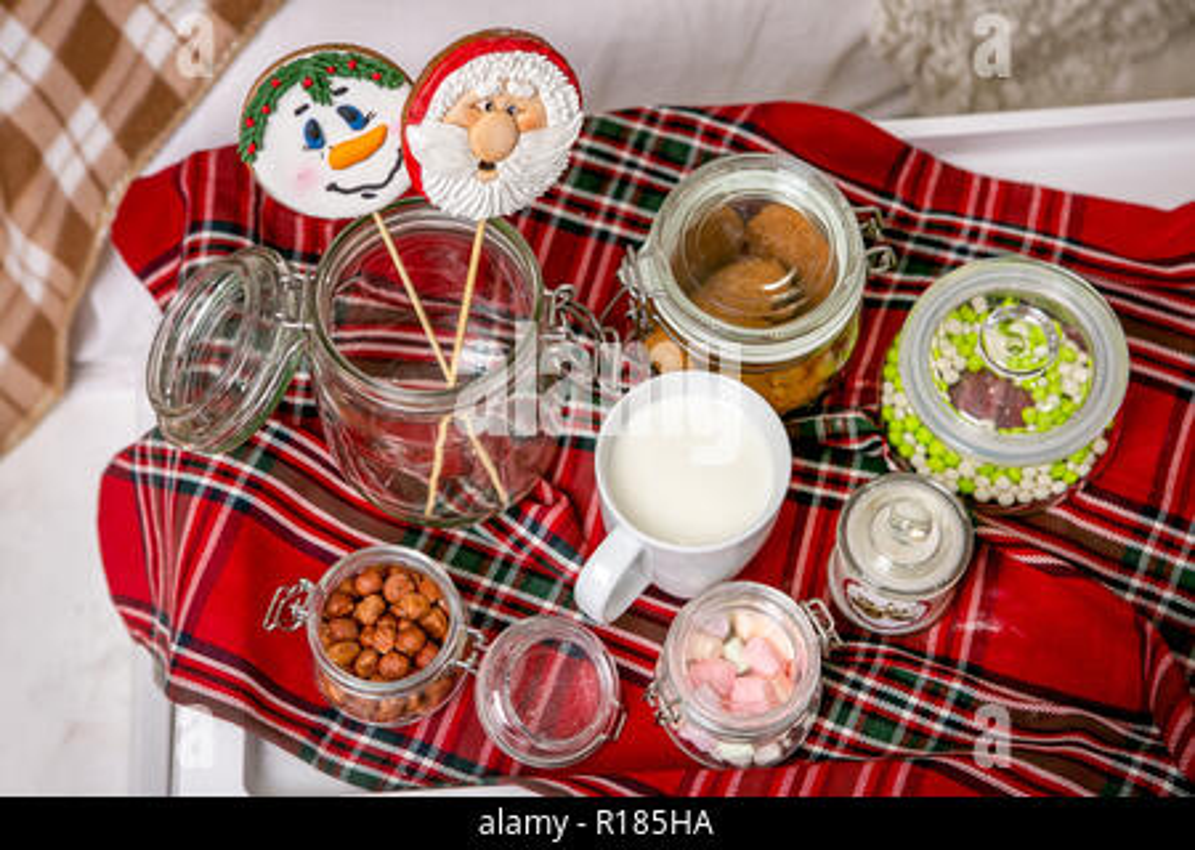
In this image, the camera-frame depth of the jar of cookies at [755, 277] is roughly 84.8 centimetres.
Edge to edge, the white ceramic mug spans 8.3 centimetres.
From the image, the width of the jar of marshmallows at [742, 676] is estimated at 7.6 centimetres.
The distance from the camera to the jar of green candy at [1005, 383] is 86.0 centimetres.
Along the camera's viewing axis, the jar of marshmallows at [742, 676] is 85.2 centimetres out.
